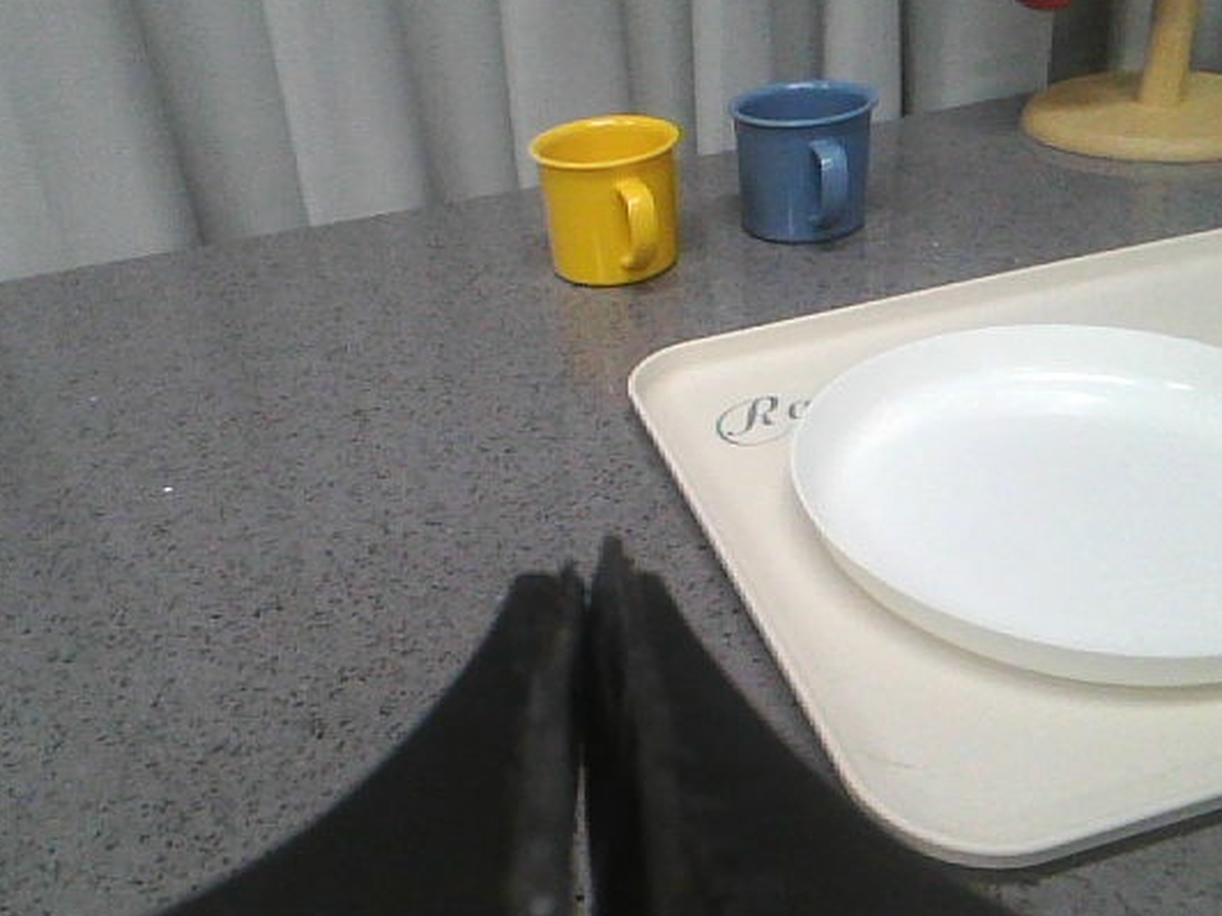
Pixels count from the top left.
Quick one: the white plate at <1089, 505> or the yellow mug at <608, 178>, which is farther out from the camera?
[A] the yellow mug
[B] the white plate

[A]

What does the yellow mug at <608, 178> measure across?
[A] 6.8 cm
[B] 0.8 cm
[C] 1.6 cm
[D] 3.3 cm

[A]

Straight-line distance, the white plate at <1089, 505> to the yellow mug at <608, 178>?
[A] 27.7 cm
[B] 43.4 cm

[A]

